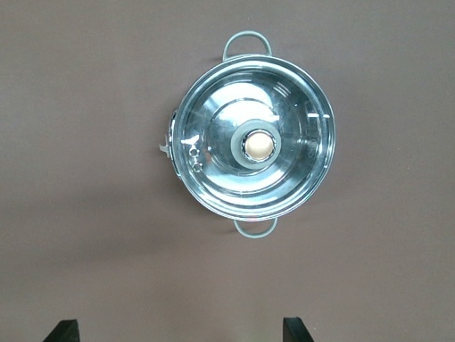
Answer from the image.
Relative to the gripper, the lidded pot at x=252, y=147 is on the right.
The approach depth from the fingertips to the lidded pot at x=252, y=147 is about 30.8 centimeters.
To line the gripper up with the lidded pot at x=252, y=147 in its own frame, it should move 7.8 centimeters right and 9.2 centimeters up.
